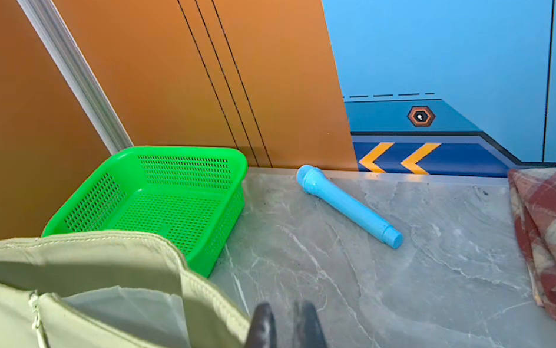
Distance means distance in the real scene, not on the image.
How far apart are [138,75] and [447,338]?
73.9 cm

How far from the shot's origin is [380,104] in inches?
27.67

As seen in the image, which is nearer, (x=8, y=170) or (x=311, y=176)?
(x=311, y=176)

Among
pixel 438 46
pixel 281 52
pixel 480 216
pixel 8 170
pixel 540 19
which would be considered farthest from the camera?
pixel 8 170

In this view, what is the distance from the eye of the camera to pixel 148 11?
2.434 ft

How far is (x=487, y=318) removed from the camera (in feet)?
1.811

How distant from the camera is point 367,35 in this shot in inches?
24.46

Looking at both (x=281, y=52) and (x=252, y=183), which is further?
(x=252, y=183)

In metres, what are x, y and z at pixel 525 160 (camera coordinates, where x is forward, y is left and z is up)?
(0.679, -0.425, 0.026)

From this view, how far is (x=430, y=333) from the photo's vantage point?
0.562 m

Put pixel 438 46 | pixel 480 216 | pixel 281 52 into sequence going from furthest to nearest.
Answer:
pixel 281 52, pixel 480 216, pixel 438 46

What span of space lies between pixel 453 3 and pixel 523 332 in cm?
41.4

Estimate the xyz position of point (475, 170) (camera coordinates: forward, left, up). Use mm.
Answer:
(727, -361, 10)

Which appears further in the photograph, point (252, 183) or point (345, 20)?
point (252, 183)

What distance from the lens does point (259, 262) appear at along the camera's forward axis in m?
0.723

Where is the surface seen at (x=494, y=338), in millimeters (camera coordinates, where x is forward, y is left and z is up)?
(535, -272, -187)

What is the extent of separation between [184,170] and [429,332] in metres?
0.547

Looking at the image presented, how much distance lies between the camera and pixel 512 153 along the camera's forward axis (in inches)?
26.68

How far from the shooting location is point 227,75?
2.562ft

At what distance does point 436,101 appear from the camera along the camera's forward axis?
660mm

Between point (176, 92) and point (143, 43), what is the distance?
4.79 inches

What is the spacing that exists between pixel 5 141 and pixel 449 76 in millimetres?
846

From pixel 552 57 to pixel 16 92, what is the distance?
0.969m
